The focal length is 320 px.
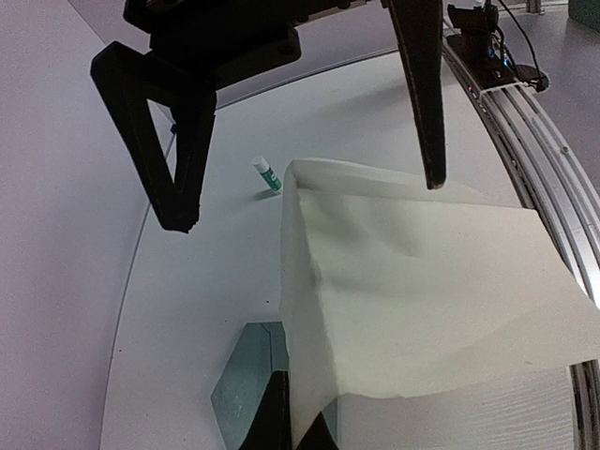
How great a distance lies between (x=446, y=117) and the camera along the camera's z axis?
48.0 cm

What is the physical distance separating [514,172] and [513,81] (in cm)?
20.9

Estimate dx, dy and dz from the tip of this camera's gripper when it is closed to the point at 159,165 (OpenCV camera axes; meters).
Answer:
(-0.051, -0.074, 0.023)

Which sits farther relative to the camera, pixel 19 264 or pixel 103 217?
pixel 103 217

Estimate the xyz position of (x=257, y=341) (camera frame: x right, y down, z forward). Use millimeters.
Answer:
(-46, 167, 414)

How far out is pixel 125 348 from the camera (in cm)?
50.4

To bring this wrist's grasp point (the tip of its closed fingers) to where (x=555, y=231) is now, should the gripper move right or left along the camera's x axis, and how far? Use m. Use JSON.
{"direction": "right", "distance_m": 0.333}

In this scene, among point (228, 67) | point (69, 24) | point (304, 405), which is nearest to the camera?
point (304, 405)

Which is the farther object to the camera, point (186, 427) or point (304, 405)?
point (186, 427)

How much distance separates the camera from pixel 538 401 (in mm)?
229

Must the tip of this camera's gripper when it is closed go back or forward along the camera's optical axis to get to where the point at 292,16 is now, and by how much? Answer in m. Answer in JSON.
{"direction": "forward", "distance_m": 0.026}

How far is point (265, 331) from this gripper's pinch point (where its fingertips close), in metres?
0.341

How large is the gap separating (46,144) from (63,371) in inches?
16.60

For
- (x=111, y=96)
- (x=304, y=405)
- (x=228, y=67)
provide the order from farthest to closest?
(x=228, y=67), (x=111, y=96), (x=304, y=405)

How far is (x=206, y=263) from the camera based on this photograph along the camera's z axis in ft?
1.736

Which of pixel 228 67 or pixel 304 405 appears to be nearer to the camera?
pixel 304 405

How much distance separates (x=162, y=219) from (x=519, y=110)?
0.552 metres

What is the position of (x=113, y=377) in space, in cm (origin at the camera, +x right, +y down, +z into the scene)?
(-32.9, 29.2, 47.9)

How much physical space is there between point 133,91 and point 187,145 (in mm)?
37

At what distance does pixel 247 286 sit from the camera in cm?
47.0

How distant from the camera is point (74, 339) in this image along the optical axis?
0.460m

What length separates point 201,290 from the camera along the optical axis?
1.650 feet

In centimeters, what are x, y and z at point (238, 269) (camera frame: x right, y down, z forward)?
(-8.3, 7.8, 49.3)

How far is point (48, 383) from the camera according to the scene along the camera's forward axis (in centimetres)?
38.0

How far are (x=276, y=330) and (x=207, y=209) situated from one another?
292mm

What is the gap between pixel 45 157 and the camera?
18.68 inches

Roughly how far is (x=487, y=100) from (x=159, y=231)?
0.679m
